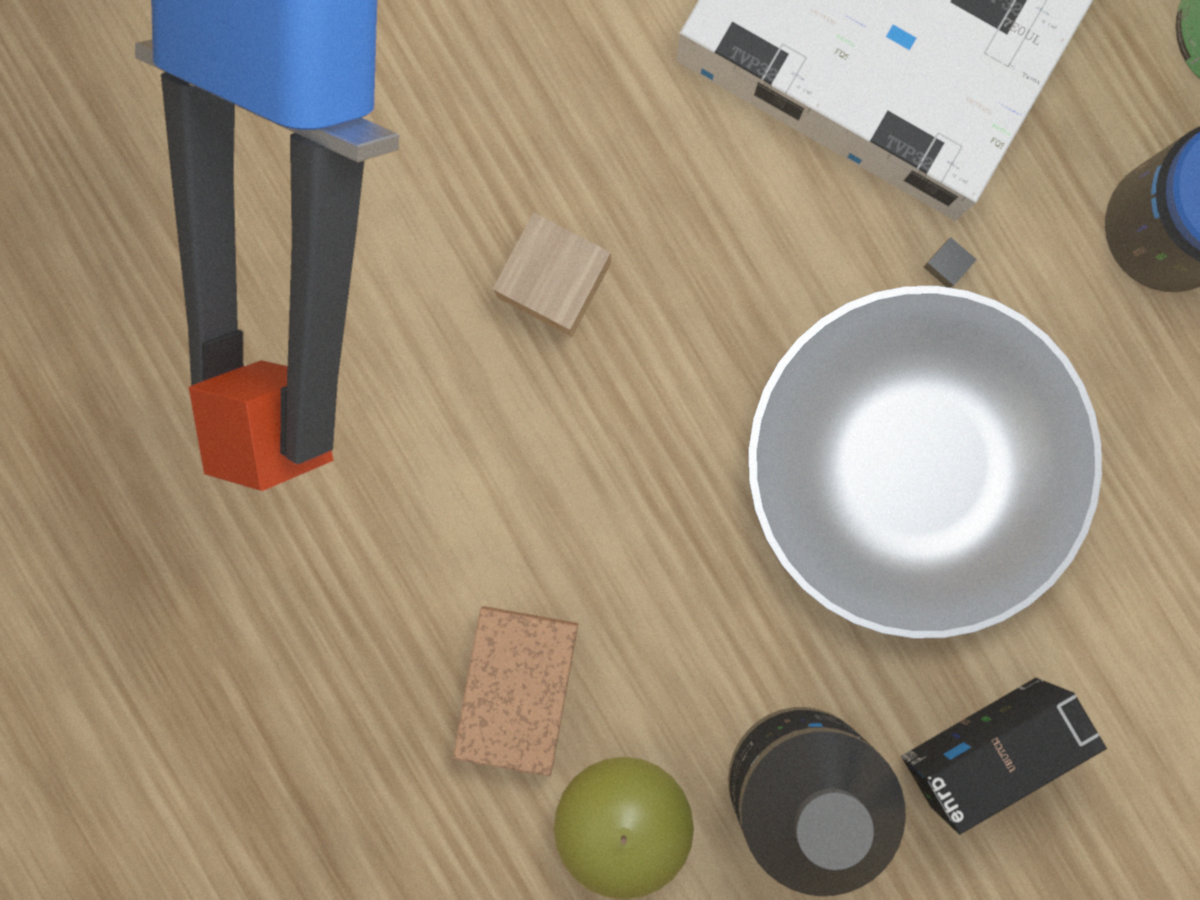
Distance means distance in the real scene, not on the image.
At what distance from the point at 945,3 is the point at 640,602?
12.05 inches

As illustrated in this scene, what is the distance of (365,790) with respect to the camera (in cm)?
95.0

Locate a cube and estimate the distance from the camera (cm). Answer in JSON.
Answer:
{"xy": [949, 263], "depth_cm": 93.9}

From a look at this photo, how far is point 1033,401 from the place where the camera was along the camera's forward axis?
938 millimetres

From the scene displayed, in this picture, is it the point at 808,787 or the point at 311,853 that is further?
the point at 311,853

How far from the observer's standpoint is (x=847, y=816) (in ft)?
2.606

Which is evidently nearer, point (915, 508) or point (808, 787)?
point (808, 787)

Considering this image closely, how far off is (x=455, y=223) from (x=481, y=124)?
49 millimetres

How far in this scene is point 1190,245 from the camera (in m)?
0.854

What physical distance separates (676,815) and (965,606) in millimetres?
164

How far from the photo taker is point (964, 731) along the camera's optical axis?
918mm

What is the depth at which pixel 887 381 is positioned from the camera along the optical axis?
0.950 m

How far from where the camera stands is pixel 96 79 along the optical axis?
3.159ft

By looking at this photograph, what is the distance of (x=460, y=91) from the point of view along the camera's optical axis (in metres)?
0.961

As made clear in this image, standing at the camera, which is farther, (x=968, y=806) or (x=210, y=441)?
(x=968, y=806)

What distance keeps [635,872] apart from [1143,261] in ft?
1.166

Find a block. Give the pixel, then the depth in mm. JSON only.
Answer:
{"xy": [245, 427], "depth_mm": 720}

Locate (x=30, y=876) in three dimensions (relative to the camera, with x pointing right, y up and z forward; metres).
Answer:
(-0.267, -0.200, 0.951)

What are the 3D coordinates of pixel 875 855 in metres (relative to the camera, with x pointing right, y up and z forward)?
(0.112, -0.166, 0.827)
